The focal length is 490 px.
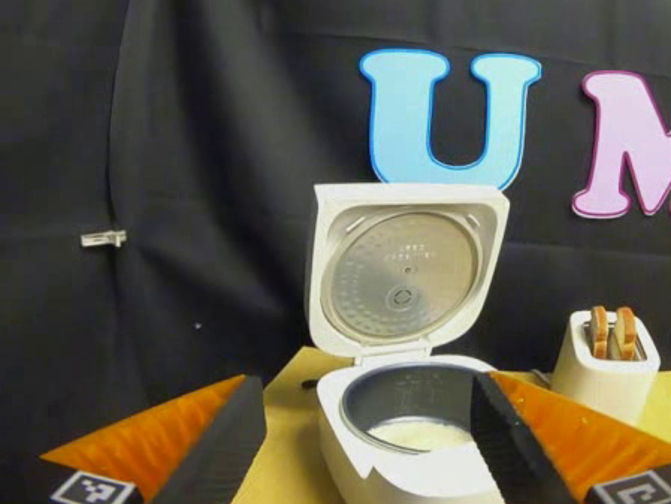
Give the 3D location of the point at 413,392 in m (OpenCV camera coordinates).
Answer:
(0.097, 0.211, 0.595)

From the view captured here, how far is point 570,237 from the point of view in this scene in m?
0.81

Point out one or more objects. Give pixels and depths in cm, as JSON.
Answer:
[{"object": "white toaster", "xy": [605, 371], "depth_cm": 54.9}, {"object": "white rice cooker", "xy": [407, 491], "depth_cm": 34.2}]

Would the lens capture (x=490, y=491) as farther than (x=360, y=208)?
No

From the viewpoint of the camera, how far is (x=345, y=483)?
17.90 inches

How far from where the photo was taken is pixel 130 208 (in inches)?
35.36

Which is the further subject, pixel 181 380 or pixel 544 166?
pixel 181 380

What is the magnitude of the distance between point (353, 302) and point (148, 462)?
17.76 inches

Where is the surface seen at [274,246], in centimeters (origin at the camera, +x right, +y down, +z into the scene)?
(-11.7, -1.1, 90.9)

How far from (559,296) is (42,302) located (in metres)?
0.95

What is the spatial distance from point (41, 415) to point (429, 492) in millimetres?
756

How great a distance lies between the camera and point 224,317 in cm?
97.9

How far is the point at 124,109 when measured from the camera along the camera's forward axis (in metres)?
0.84

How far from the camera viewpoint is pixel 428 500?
0.34 m

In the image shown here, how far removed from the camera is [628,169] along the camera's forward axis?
738mm

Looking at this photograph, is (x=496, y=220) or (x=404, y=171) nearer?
(x=496, y=220)

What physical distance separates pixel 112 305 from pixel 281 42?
688mm

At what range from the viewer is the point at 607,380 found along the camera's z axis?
0.55 m
